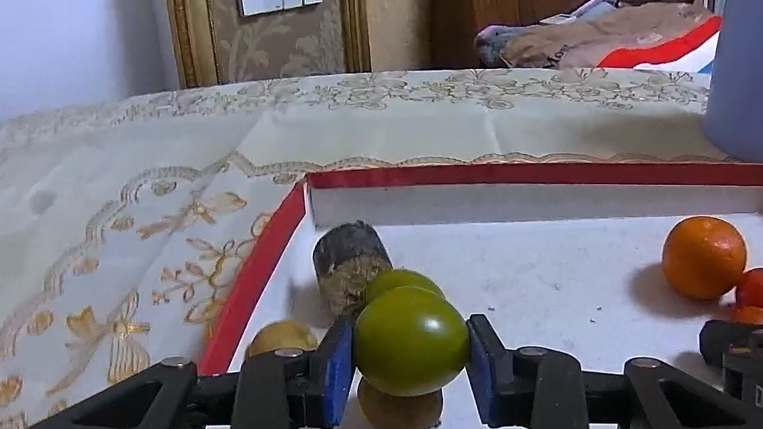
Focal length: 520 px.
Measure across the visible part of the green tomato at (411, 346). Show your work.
Real size: about 3.1 cm
Endpoints: (411, 287), (411, 396)
Apparent size = 396 - 287 = 109 px
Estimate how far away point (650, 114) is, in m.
0.455
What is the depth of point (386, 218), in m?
0.292
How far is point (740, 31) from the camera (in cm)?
34.6
